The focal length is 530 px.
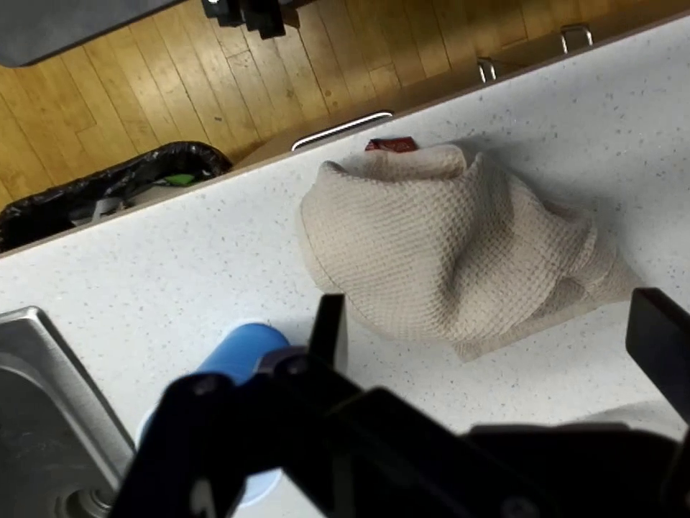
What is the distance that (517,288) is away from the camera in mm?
328

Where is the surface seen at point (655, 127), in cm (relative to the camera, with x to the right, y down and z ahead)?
(21.0, -8.9, 34.2)

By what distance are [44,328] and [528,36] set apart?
109.0 cm

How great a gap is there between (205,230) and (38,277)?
0.144m

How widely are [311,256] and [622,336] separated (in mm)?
250

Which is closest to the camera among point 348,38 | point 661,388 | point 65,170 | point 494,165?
point 661,388

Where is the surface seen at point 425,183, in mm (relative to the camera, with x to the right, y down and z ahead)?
(49, -46, 315)

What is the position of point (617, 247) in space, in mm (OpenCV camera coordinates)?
(184, -8, 343)

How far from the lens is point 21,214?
0.865 m

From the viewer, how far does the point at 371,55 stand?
1184mm

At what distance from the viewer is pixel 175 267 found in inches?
16.49

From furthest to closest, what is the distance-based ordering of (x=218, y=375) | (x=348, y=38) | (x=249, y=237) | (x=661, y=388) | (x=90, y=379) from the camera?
(x=348, y=38), (x=90, y=379), (x=249, y=237), (x=661, y=388), (x=218, y=375)

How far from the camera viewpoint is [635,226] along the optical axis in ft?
1.206

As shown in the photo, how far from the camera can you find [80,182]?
0.834 metres

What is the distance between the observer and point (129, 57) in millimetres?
1236

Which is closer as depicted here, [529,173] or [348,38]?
[529,173]

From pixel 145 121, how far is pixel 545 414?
1.159 meters

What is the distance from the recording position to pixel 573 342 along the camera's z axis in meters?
0.405

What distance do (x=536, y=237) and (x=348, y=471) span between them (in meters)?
0.261

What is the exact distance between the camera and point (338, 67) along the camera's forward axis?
1200 mm

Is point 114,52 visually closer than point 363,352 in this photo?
No

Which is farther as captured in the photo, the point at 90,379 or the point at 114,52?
the point at 114,52

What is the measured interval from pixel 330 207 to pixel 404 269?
0.065m
